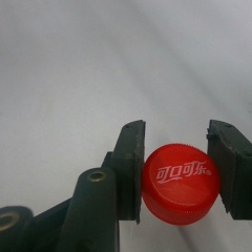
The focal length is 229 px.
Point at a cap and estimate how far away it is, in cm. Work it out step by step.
Pixel: (181, 184)
Endpoints: (181, 144), (181, 225)
Size in the image = 225 − 144 = 81 px
Real size ≈ 2.9 cm
Distance = focal length × real size / size in the image = 229 × 2.9 / 81 = 8.2 cm
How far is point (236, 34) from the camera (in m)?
0.169
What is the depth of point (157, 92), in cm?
15.1
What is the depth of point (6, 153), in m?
0.138
